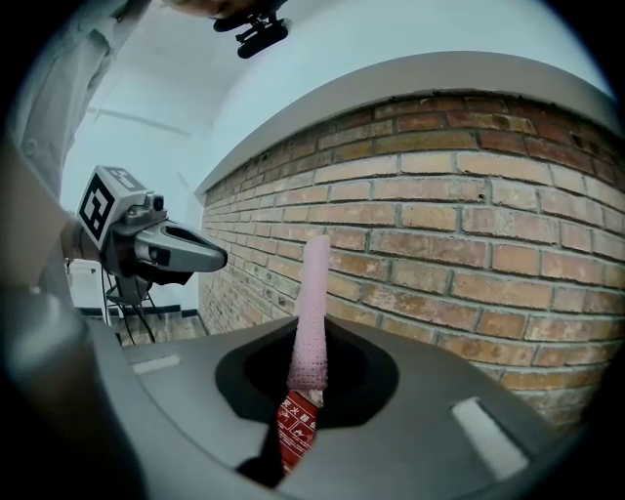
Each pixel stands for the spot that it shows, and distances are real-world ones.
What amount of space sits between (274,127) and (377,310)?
0.614m

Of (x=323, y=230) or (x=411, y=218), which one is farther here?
(x=323, y=230)

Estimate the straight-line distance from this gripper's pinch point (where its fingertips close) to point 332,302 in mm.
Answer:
274

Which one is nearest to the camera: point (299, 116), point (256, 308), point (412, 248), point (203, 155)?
point (412, 248)

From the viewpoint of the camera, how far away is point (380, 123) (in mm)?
298

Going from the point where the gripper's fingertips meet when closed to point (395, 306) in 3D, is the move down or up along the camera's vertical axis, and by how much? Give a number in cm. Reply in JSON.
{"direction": "down", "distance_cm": 7.0}

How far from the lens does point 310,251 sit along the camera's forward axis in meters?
0.132

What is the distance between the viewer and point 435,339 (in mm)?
208

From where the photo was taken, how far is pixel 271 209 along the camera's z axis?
0.548 meters

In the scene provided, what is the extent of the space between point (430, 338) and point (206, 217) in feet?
5.714

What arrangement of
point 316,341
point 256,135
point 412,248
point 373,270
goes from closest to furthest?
1. point 316,341
2. point 412,248
3. point 373,270
4. point 256,135

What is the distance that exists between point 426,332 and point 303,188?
1.602ft

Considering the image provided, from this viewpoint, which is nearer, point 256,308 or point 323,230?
point 323,230

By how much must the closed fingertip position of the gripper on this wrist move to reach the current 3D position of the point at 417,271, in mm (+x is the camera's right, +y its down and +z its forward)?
(208, -3, 142)

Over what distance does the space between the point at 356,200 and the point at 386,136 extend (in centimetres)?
18.2

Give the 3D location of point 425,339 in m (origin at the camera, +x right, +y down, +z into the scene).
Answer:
(0.220, 0.184, 0.220)

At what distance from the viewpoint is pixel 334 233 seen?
1.218 feet

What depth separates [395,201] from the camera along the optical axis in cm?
28.2

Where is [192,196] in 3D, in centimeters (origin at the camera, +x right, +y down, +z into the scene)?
(-135.0, -55.2, 133.9)

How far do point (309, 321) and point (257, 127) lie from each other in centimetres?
58.8

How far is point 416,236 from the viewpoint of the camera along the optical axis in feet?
0.833

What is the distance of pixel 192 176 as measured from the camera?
1.306m

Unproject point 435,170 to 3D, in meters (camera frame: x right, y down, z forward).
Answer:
(0.247, -0.153, 0.229)

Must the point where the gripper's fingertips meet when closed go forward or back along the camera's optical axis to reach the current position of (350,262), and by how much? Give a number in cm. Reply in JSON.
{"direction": "forward", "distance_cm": 23.3}

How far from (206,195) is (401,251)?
1888 mm

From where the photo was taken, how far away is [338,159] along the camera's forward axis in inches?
14.76

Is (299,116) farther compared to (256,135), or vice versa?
(256,135)
